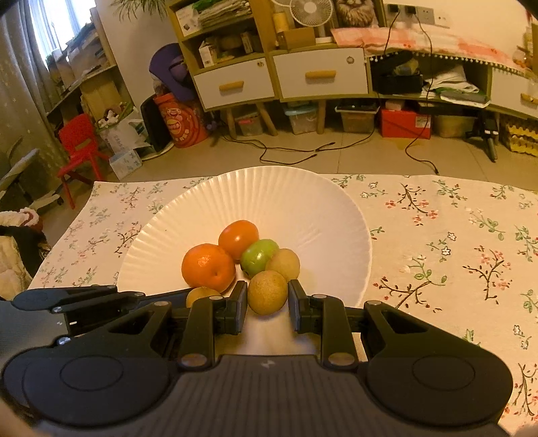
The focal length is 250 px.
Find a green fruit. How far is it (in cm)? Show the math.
Position in the image: (258, 256)
Endpoints: (243, 271), (274, 241)
Span in the image = √((274 − 243)² + (271 − 241)²) = 43 px
True span ≈ 3.3 cm
Distance from the camera = focal length × true span / span in the image = 250 × 3.3 / 43 = 19.2 cm
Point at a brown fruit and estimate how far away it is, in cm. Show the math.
Position in the image: (283, 264)
Endpoints: (272, 256), (299, 272)
Span in the image = √((299 − 272)² + (272 − 256)²) = 31 px
True span ≈ 2.3 cm
Distance from the camera = focal length × true span / span in the image = 250 × 2.3 / 31 = 18.5 cm
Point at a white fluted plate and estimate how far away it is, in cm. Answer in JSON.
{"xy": [303, 202], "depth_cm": 22.0}
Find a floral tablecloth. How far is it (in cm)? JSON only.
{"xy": [454, 242], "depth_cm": 17.3}
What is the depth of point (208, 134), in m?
1.332
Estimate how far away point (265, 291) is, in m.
0.135
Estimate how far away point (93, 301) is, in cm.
12.8
